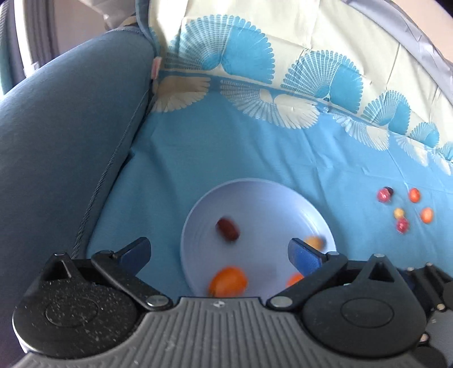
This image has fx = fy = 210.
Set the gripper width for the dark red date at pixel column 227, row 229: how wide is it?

2.2 cm.

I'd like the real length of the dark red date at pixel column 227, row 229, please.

3.3 cm.

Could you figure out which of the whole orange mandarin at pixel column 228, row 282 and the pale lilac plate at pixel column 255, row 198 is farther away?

The pale lilac plate.

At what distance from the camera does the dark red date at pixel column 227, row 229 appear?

25.5 cm.

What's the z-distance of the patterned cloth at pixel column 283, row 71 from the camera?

45.8 cm.

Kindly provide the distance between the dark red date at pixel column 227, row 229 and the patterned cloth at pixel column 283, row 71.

42.9 cm.

